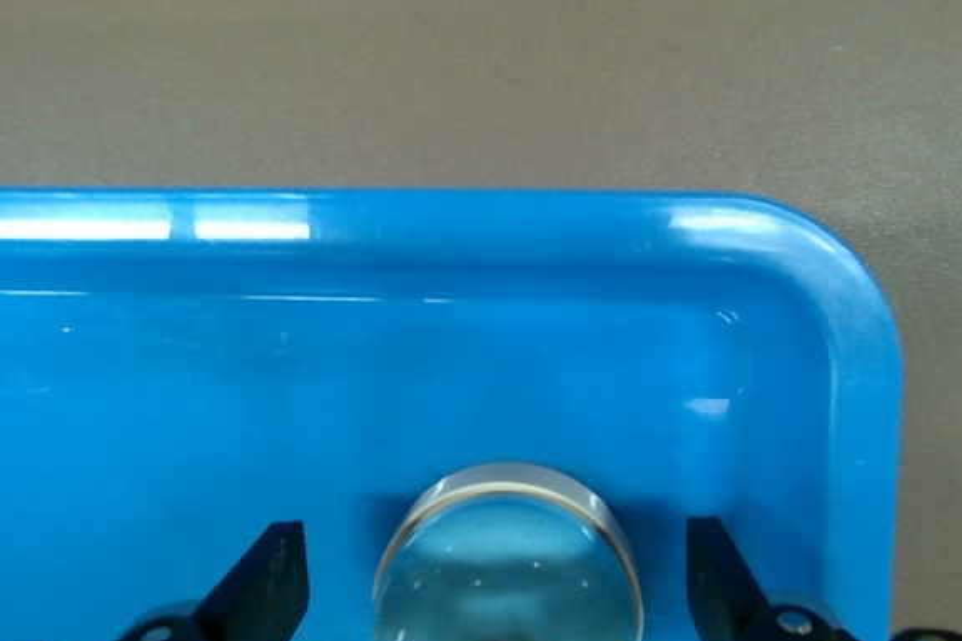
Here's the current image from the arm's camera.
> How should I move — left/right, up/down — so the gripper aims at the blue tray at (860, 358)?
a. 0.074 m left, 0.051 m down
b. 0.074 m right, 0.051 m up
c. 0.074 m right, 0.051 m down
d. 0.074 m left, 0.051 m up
b
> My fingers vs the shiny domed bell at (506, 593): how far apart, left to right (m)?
0.004 m right
